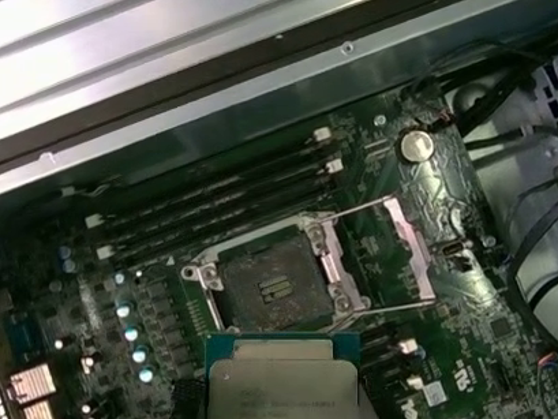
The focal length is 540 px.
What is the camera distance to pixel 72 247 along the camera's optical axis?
33.4cm

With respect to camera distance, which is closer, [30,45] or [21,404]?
[21,404]

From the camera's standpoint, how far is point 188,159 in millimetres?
335

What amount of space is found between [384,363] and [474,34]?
0.195 metres

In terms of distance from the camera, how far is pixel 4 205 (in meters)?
0.262

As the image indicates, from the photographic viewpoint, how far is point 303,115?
333 mm

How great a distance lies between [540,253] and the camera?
1.179 ft

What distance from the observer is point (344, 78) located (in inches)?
10.57

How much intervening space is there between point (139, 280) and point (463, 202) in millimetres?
207

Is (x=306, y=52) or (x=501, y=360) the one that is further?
(x=501, y=360)

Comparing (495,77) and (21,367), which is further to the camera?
(495,77)

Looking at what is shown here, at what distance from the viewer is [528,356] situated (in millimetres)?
343

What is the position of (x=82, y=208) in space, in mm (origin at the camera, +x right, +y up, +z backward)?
(-123, 1, -334)

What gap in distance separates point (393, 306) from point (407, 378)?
4.3cm

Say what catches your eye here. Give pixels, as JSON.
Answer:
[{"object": "cpu cover", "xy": [409, 246]}]

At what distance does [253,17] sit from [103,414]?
0.896 feet

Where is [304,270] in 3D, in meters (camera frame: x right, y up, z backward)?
(0.016, -0.037, -0.337)

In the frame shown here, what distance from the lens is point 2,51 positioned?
35.9 cm
